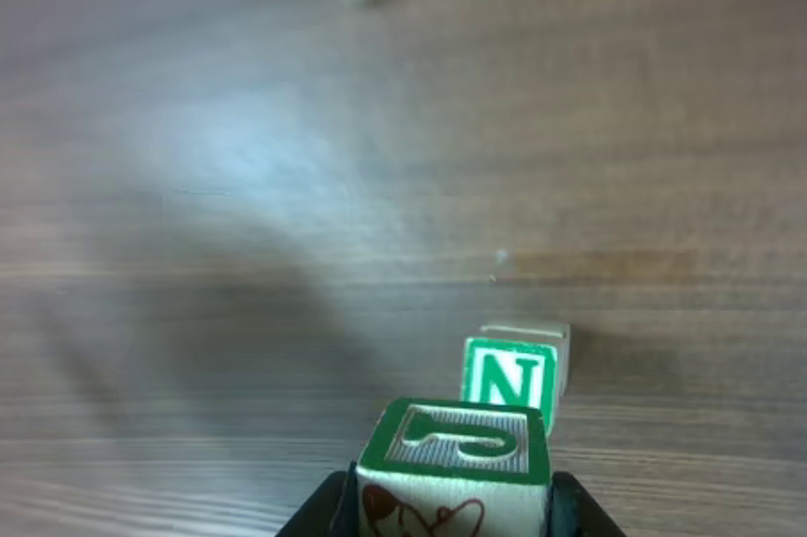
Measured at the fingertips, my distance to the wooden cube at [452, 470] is 0.4 inches.
